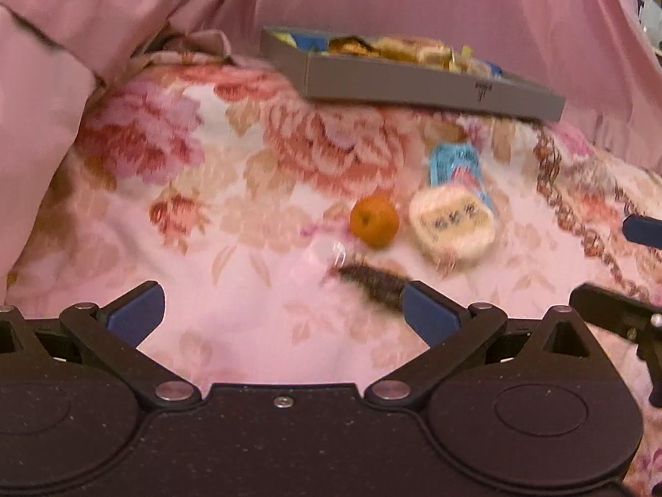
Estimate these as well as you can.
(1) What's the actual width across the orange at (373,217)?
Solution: 36 mm.
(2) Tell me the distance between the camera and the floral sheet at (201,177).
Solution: 276 mm.
